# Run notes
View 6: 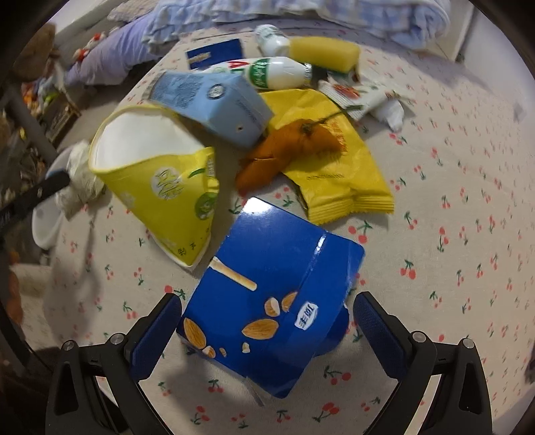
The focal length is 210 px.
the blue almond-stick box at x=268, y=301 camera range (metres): 0.100
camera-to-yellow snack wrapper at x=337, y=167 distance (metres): 0.127
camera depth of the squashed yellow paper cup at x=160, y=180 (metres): 0.096
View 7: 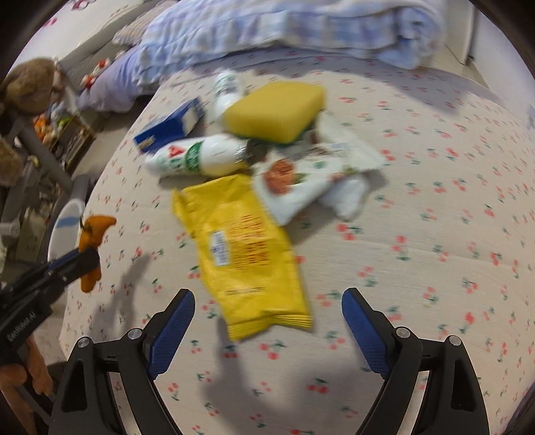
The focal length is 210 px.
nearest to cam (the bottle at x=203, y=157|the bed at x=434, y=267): bed
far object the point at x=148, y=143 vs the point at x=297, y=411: point at x=148, y=143
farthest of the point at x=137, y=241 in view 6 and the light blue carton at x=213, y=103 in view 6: point at x=137, y=241 in view 6
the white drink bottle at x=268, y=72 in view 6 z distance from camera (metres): 0.145
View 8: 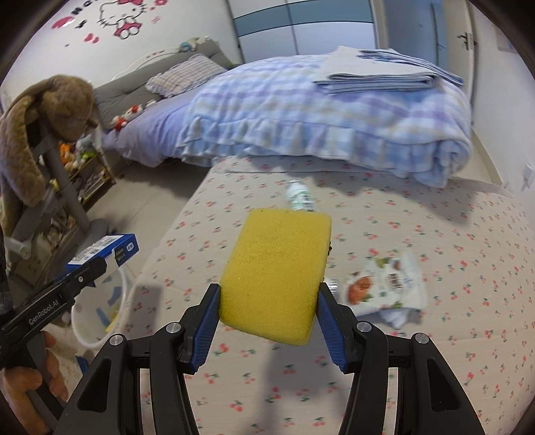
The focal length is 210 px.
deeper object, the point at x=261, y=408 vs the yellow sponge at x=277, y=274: point at x=261, y=408
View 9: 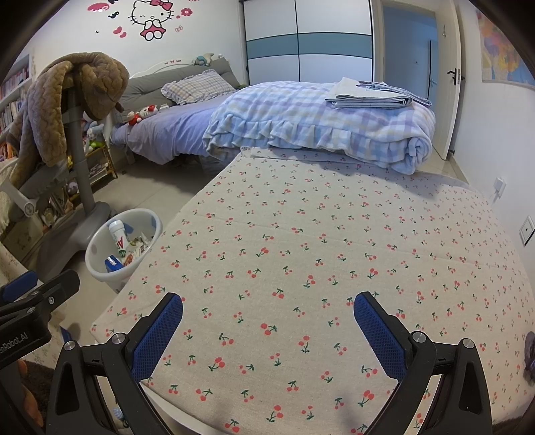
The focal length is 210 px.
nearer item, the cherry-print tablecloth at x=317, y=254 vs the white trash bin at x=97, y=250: cherry-print tablecloth
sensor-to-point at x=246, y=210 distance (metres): 0.352
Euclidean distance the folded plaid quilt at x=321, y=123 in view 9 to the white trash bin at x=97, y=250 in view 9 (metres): 0.583
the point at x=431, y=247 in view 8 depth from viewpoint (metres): 0.220
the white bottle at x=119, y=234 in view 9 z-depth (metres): 0.357
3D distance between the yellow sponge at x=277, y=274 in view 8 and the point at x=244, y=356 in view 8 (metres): 0.133
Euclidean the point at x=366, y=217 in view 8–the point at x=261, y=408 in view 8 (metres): 0.277
